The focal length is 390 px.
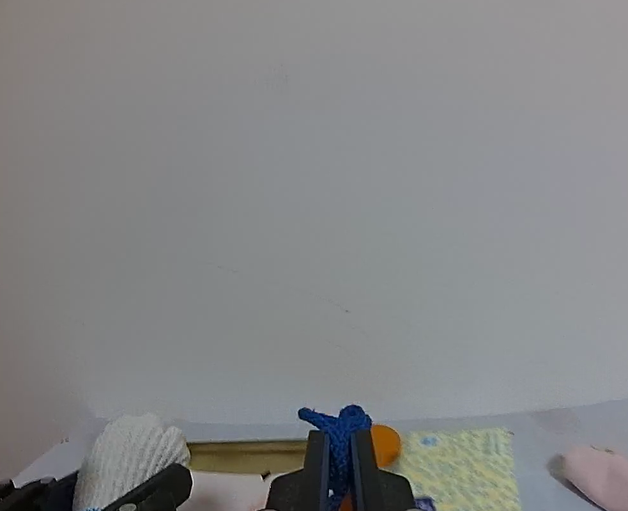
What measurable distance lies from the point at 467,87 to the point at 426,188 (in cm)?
11.1

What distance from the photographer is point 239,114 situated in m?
0.391

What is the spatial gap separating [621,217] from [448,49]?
238 millimetres

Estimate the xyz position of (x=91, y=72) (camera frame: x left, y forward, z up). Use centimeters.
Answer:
(28.8, 42.3, 25.6)

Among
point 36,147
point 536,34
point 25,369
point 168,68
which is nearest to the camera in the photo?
point 536,34

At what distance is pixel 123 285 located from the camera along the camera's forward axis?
1.484 feet

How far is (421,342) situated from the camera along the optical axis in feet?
1.256

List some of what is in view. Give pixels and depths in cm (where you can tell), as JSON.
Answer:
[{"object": "blue cord", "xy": [338, 438]}, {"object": "pink rolled cloth", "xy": [618, 492], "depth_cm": 18.8}]

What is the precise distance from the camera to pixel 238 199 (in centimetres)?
40.5

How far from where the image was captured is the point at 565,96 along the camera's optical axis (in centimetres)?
31.4

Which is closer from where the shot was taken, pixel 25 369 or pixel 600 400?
pixel 600 400

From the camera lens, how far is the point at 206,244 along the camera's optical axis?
1.376 ft

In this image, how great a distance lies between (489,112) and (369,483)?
0.354 meters

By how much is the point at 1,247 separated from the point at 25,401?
0.275 metres

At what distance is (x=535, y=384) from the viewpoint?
1.178 ft

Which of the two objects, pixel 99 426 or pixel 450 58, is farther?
pixel 99 426

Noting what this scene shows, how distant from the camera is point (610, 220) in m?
0.320

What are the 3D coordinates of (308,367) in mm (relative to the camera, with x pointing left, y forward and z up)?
(7, 413, -119)
